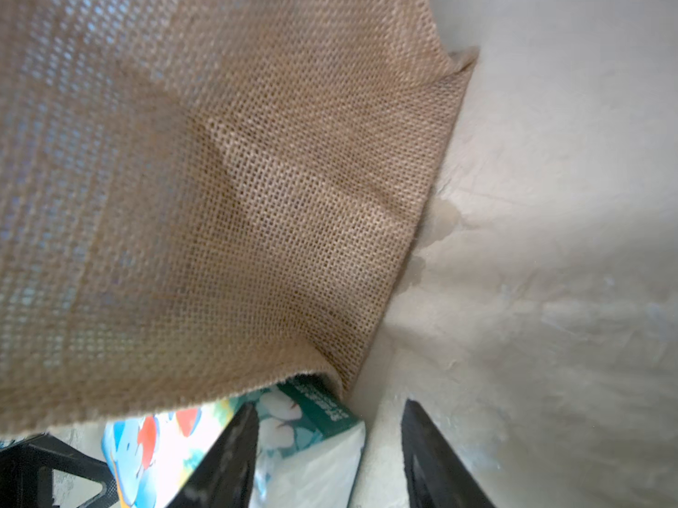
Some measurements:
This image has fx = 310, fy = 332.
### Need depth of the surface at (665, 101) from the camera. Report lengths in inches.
4.0

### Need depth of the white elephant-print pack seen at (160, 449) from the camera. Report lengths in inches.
5.3

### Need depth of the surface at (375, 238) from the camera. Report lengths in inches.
5.5

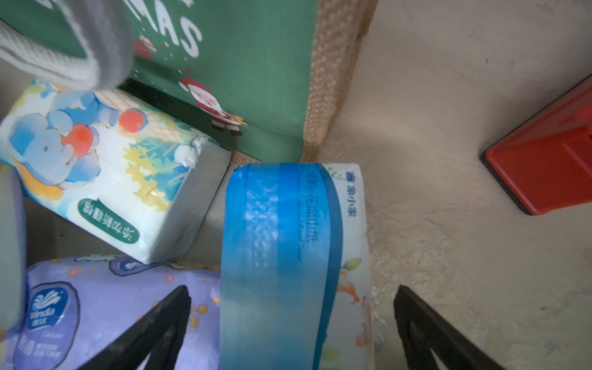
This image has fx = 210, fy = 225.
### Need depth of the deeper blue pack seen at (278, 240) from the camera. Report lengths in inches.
3.4

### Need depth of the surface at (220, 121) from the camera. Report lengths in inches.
7.2

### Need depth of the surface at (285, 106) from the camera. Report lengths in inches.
4.3

